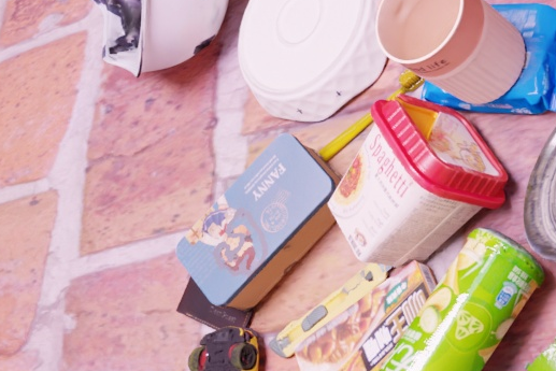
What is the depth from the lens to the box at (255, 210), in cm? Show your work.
Edge pixels: (323, 160), (199, 290)
Real size parallel to the image plane ≈ 17.5 cm
Size in the image = √((323 − 199)² + (290 − 160)²) = 180 px
Focal length ≈ 990 px
Distance = focal length × real size / size in the image = 990 × 17.5 / 180 = 96.2 cm
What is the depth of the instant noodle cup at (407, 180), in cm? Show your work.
Edge pixels: (342, 233), (480, 133)
Real size parallel to the image plane ≈ 14.9 cm
Size in the image = √((480 − 342)² + (233 − 133)²) = 170 px
Distance = focal length × real size / size in the image = 990 × 14.9 / 170 = 86.8 cm
